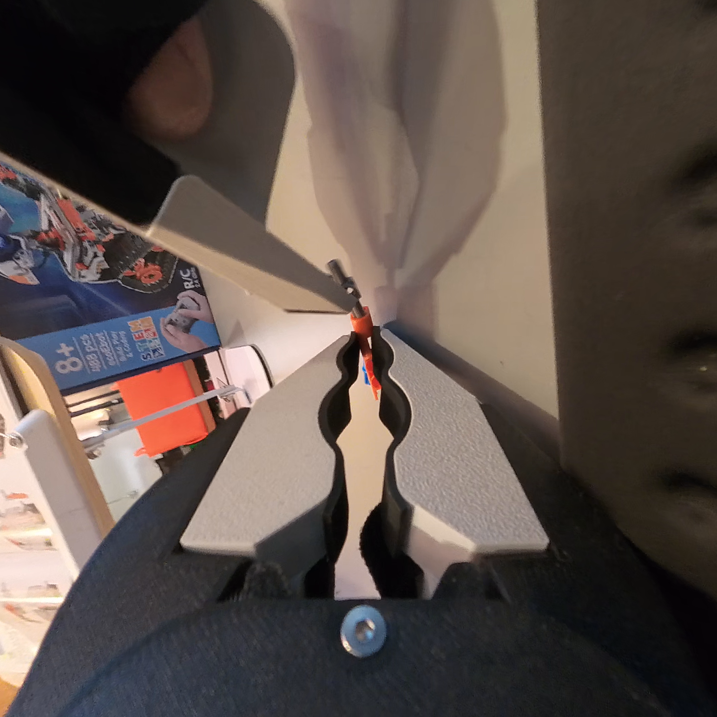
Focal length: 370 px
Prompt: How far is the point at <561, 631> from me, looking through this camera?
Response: 4.7 cm

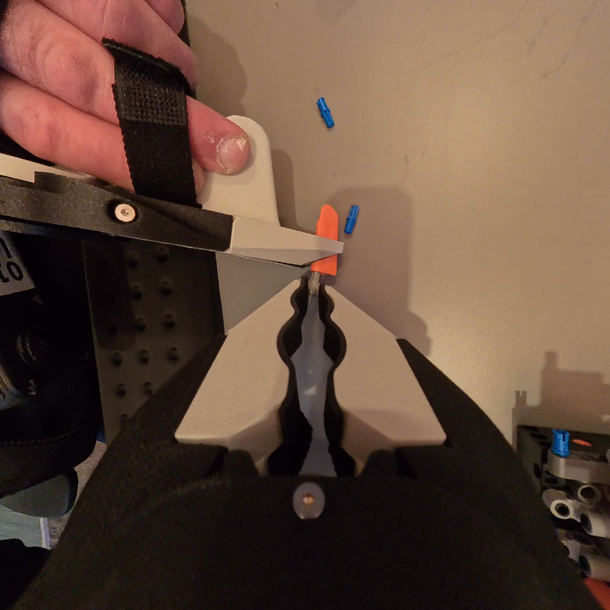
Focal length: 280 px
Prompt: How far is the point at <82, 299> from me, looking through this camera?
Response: 24.1 cm

